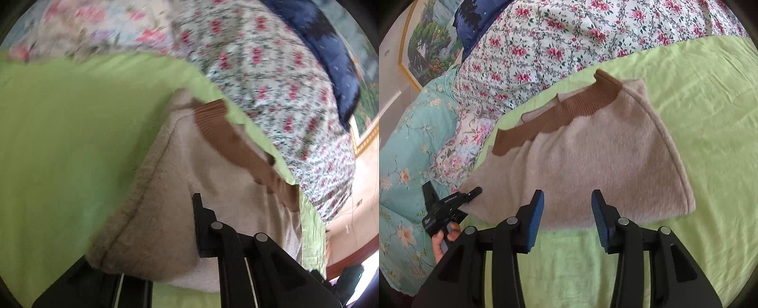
From the viewpoint of this photo, the beige knit garment at <580, 161> is eight inches away.
The spot at pixel <544, 60> has a depth from the camera of fifteen inches.
Compared with the spot at pixel <637, 227>, the spot at pixel <465, 177> is farther from the lens by eighteen inches.
Of the spot at pixel <451, 165> and the spot at pixel <602, 35>, the more remote from the camera is the spot at pixel <451, 165>.
Of the pair the spot at pixel <630, 195> and the spot at pixel <676, 73>, the one farther out is the spot at pixel <676, 73>.
The beige knit garment at <580, 161> and the spot at pixel <451, 165> sit about twenty-four inches from each other.
The spot at pixel <630, 195> lies at a distance from the spot at pixel <602, 35> of about fifteen inches.
In the real scene, the spot at pixel <544, 60> and the spot at pixel <637, 227> are separated by nineteen inches, point to point.
